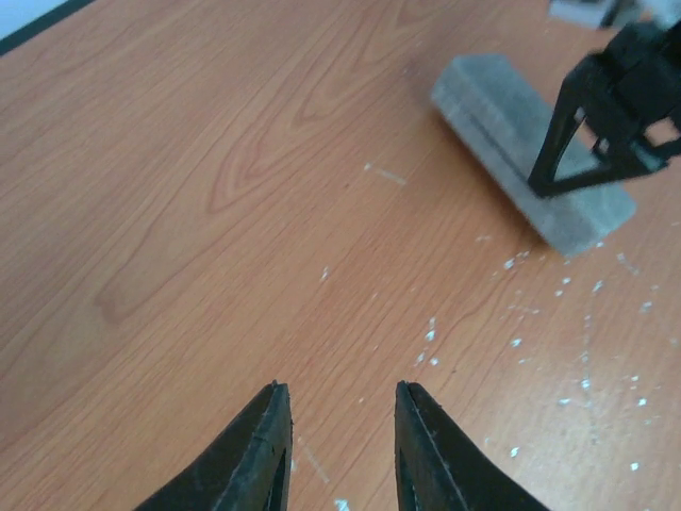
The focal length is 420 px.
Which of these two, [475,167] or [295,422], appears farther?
[475,167]

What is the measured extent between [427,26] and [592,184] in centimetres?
22.4

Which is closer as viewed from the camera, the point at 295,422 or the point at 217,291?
the point at 295,422

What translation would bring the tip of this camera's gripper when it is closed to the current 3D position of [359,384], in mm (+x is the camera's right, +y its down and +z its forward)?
(12, 43, 160)

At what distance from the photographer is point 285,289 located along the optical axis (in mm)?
270

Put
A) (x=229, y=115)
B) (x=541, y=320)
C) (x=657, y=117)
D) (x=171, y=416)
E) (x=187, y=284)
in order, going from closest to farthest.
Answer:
1. (x=657, y=117)
2. (x=171, y=416)
3. (x=187, y=284)
4. (x=541, y=320)
5. (x=229, y=115)

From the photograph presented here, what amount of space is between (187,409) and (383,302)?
0.135 metres

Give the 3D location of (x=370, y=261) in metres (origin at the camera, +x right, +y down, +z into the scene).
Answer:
(0.023, 0.003, 0.284)

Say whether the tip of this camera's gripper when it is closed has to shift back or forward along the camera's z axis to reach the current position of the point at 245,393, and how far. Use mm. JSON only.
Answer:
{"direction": "forward", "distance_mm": 149}

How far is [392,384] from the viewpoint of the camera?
0.844ft

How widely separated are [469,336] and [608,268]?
0.127 m

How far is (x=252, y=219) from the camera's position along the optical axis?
0.930ft

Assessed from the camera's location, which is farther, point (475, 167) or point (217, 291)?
point (475, 167)

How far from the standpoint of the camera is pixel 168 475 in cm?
22.5

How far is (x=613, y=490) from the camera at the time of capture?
0.829 feet

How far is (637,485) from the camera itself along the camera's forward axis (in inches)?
10.05

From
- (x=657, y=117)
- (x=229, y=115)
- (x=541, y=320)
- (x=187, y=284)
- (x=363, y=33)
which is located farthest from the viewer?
(x=363, y=33)

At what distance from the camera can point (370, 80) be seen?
340mm

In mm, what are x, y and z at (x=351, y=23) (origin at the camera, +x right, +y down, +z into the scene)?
(13, -202, 359)

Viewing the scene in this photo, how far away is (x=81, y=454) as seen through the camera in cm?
22.3

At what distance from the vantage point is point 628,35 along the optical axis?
19.3cm

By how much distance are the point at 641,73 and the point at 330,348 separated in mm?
216

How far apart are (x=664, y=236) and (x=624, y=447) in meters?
0.168

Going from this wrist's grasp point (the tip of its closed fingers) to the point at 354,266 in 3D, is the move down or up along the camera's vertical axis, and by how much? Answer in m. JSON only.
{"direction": "up", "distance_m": 0.028}

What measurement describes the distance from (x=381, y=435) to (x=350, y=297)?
0.282 ft

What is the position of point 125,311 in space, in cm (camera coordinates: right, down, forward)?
(-12.9, 3.3, 25.1)

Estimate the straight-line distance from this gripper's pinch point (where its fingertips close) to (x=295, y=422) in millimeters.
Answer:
162
